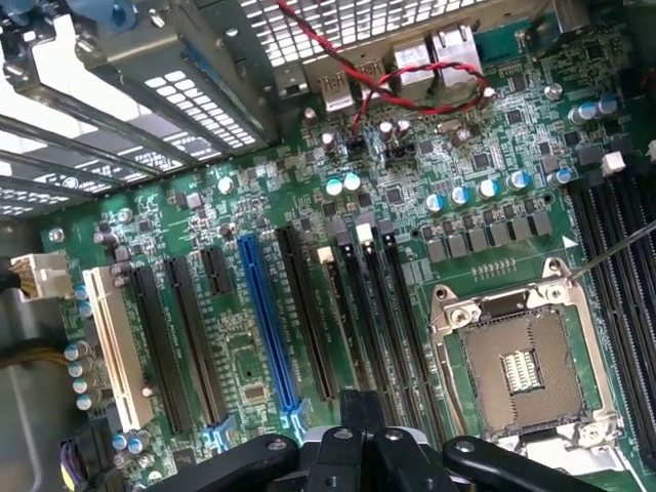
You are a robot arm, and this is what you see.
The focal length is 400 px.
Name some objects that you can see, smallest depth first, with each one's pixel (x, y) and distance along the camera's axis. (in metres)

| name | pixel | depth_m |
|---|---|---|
| cylindrical capacitor | [562, 176] | 0.190 |
| black expansion slot | [607, 212] | 0.191 |
| cylindrical capacitor | [518, 180] | 0.192 |
| cylindrical capacitor | [488, 189] | 0.193 |
| cylindrical capacitor | [385, 128] | 0.194 |
| cylindrical capacitor | [459, 196] | 0.194 |
| cylindrical capacitor | [434, 203] | 0.196 |
| black memory slot | [429, 397] | 0.201 |
| black memory slot | [302, 292] | 0.201 |
| black expansion slot | [401, 365] | 0.203 |
| green motherboard | [259, 288] | 0.204 |
| black memory slot | [383, 384] | 0.205 |
| blue expansion slot | [259, 289] | 0.205 |
| white expansion slot | [117, 341] | 0.206 |
| black memory slot | [205, 378] | 0.208 |
| black memory slot | [338, 292] | 0.208 |
| black memory slot | [162, 353] | 0.212 |
| cylindrical capacitor | [139, 442] | 0.212 |
| cylindrical capacitor | [77, 368] | 0.214 |
| cylindrical capacitor | [78, 350] | 0.216 |

